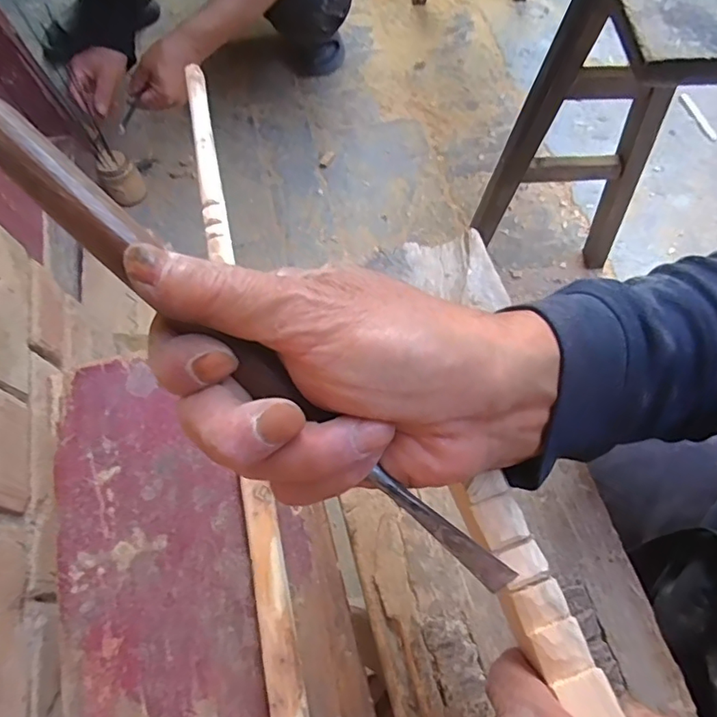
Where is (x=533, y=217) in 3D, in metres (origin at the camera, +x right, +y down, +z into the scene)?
(0.350, -0.281, 1.074)

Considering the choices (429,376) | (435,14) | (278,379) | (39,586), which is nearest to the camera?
(429,376)

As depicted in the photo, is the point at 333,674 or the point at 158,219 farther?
the point at 158,219

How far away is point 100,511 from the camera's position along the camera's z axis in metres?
0.383

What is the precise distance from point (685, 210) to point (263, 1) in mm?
878

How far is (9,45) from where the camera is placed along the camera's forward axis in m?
0.974

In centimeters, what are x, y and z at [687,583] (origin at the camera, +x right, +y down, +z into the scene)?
(26.7, 18.3, 42.4)

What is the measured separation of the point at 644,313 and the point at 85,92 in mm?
1109

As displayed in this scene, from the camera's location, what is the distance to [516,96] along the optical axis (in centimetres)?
122.1

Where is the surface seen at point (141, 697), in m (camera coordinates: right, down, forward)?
(-0.132, 0.207, 0.332)

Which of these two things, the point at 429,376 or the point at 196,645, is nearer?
the point at 429,376

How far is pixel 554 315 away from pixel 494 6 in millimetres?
1488

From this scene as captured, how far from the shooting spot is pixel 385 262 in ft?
1.472

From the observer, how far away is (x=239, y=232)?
1079 millimetres

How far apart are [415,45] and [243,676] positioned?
1.398 metres

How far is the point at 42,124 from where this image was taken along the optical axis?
107.1cm

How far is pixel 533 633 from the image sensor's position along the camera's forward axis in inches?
7.92

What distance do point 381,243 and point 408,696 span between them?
2.890 ft

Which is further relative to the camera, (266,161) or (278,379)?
(266,161)

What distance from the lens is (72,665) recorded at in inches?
13.43

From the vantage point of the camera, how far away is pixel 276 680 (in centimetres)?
30.9

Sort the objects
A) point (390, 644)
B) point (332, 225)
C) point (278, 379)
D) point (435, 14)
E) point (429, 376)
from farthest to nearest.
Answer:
point (435, 14)
point (332, 225)
point (390, 644)
point (278, 379)
point (429, 376)

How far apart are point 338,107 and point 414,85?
0.637ft
